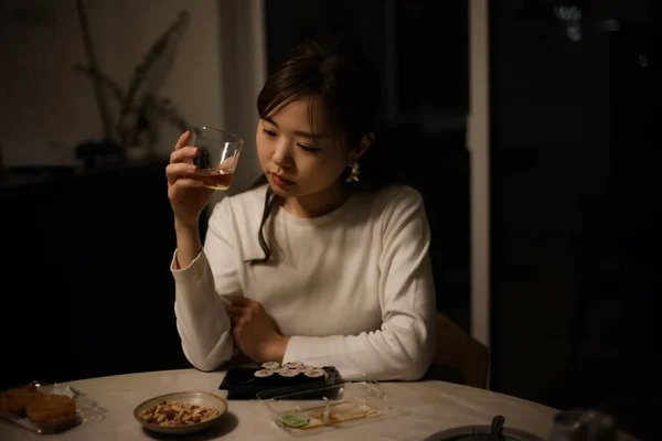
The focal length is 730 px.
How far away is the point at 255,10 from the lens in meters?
3.24

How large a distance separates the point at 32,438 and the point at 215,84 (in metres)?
2.11

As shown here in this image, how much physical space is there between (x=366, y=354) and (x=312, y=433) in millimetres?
303

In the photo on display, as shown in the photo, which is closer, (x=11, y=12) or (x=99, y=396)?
(x=99, y=396)

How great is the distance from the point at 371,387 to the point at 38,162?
5.90 ft

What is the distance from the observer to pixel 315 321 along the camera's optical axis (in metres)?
1.71

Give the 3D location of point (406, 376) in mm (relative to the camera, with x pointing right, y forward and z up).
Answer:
(149, 1433, -308)

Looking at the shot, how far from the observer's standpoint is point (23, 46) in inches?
98.4

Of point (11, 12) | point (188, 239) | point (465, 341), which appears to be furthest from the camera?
point (11, 12)

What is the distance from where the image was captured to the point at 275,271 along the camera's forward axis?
1.74 metres

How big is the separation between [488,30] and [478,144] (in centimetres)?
45

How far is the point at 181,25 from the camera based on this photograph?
3.06 meters

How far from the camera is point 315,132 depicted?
1528 millimetres

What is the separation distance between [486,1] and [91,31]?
5.22ft

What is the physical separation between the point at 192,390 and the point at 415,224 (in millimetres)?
635

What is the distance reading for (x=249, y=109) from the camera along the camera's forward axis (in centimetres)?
321

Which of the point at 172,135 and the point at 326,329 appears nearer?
the point at 326,329

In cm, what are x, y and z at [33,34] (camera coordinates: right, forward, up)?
(-104, 254, 65)

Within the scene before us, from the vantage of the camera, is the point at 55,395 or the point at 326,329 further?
the point at 326,329

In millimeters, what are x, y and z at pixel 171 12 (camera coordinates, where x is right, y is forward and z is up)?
(-674, 3070, 879)

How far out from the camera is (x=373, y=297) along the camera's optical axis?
5.59 ft

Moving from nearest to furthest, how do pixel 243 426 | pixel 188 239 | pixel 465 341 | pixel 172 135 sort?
pixel 243 426
pixel 188 239
pixel 465 341
pixel 172 135

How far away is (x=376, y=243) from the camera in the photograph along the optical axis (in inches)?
67.4
